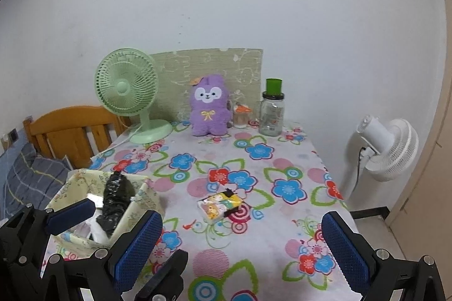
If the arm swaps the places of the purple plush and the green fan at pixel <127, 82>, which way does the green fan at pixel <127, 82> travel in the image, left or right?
Right.
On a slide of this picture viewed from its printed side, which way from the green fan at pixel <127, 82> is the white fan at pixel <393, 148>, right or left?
Right.
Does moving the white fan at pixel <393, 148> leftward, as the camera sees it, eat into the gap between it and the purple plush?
Yes.
